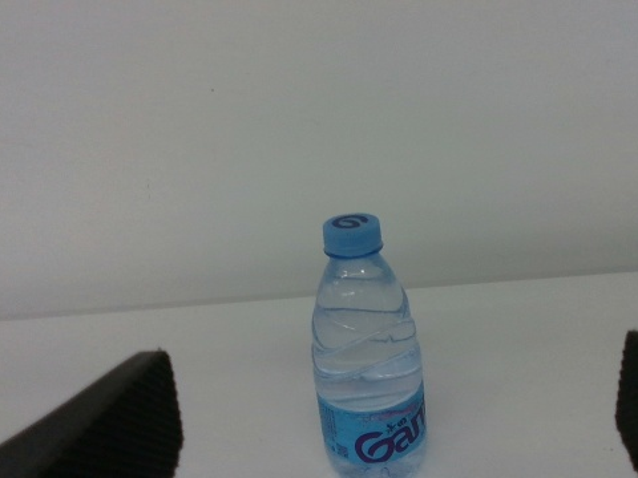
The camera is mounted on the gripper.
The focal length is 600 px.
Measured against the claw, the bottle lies left.
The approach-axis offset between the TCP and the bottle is 179 mm.
